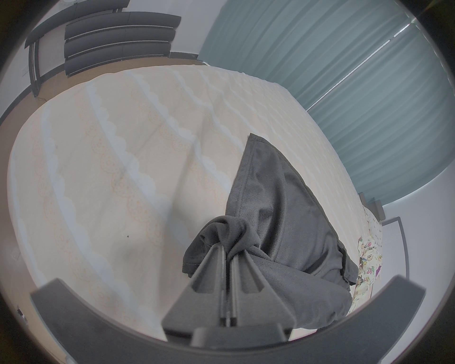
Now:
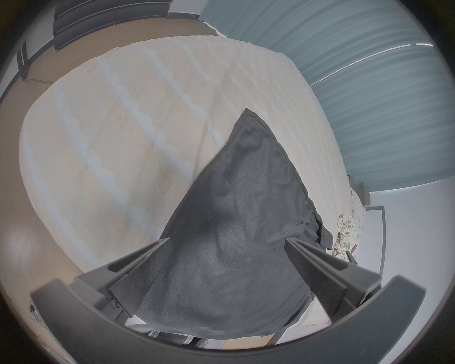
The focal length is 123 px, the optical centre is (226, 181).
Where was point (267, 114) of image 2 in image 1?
[268, 138]
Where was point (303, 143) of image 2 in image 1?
[311, 167]
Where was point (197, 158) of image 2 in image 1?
[180, 192]
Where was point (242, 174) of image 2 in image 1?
[242, 211]
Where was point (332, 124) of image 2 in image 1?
[333, 145]
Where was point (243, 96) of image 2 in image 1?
[239, 119]
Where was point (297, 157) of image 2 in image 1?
[308, 183]
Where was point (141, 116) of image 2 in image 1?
[116, 140]
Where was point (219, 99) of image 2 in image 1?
[211, 122]
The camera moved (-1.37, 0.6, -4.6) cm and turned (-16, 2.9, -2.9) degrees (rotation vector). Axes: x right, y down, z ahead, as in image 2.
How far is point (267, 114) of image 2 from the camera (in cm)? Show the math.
Same point in image 1: (268, 138)
Lens distortion: too large to triangulate
Depth ≈ 26.8 cm
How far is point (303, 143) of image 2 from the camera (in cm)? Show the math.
Same point in image 1: (311, 167)
Lens distortion: too large to triangulate
Depth ≈ 35.4 cm
